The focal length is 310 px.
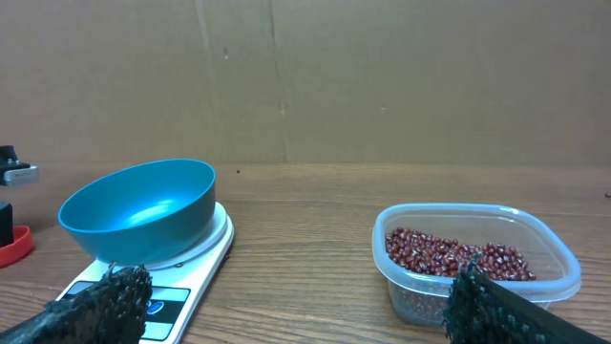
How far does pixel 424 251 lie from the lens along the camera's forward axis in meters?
0.30

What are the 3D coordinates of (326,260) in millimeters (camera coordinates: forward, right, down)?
(376, 28, 109)

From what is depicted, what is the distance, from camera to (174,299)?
311 mm

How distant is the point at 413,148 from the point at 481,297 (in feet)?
1.78

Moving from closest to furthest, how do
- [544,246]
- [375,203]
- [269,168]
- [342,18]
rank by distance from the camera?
[544,246]
[375,203]
[342,18]
[269,168]

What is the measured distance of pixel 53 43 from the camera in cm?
64.5

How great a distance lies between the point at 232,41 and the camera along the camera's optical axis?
1.876ft

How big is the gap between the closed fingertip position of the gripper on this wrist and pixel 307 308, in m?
0.24

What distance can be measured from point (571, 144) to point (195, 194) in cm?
62.8

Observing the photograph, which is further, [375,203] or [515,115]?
[515,115]

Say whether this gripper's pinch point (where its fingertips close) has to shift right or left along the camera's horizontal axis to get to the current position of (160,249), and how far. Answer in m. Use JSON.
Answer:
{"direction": "left", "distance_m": 0.148}

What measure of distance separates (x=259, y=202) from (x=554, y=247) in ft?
1.26

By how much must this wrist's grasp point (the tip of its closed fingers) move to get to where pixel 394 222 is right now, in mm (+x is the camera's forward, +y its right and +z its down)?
(233, 97, 20)

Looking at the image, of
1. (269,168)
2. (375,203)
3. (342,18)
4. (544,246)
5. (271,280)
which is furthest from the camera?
(269,168)

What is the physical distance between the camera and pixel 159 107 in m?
0.66

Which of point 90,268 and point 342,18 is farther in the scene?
point 342,18

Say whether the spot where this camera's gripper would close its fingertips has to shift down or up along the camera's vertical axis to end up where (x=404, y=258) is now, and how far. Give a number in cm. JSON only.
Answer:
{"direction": "down", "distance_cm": 4.6}

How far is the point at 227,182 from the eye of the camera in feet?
1.93

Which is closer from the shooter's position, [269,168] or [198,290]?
[198,290]

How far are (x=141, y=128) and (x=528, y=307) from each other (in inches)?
29.84

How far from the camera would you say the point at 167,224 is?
30.9 centimetres

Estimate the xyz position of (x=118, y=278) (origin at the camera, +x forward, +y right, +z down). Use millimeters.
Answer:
(80, -48, 28)

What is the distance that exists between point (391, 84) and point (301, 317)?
0.42 meters

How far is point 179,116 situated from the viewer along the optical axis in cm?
65.9

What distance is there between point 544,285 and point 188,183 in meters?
0.40

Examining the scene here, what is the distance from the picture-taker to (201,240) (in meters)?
0.36

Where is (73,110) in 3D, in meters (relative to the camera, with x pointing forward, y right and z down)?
(0.707, -0.528, -0.138)
